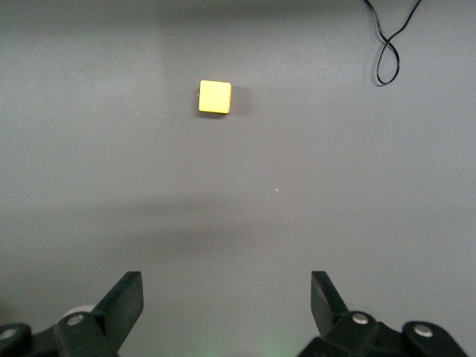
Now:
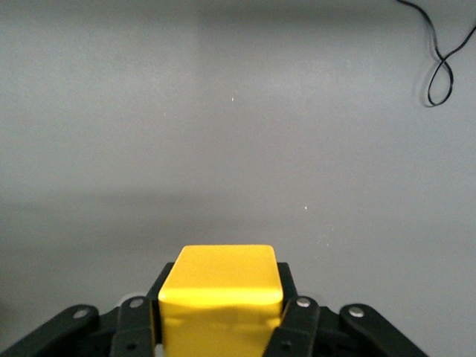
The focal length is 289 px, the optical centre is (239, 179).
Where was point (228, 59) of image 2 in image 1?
[190, 57]
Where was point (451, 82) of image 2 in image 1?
[398, 61]
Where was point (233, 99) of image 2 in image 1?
[198, 94]
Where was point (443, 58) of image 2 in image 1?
[387, 40]
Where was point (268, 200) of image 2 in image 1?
[241, 185]
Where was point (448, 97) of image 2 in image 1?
[396, 75]
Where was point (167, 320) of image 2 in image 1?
moved
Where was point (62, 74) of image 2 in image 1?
[38, 85]
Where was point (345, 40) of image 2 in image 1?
[296, 30]
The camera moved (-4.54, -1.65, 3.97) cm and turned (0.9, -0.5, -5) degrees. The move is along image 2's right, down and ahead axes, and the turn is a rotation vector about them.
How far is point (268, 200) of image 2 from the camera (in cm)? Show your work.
Match in image 1: (241, 185)
Lens distortion: small
Corrected for the turn = (241, 185) rotated by (-0.9, 0.5, 5) degrees = (243, 190)
Disparity in x = 243 - 268 = -25 px
Pixels from centre = 243 - 239 = 4 px
Depth = (focal length * move right - pixels from centre * move ahead) / disparity = (289 * (-4.54) - 4 * 3.97) / (-25) = (-1312.06 - 15.88) / (-25) = -1327.94 / (-25) = 53.1 cm
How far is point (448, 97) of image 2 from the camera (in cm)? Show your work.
Match in image 1: (396, 75)
Lens distortion: small
Corrected for the turn = (396, 75) rotated by (-0.9, 0.5, 5) degrees = (407, 94)
Disparity in x = 407 - 448 = -41 px
Pixels from centre = 407 - 239 = 168 px
Depth = (focal length * move right - pixels from centre * move ahead) / disparity = (289 * (-4.54) - 168 * 3.97) / (-41) = (-1312.06 - 666.96) / (-41) = -1979.02 / (-41) = 48.3 cm
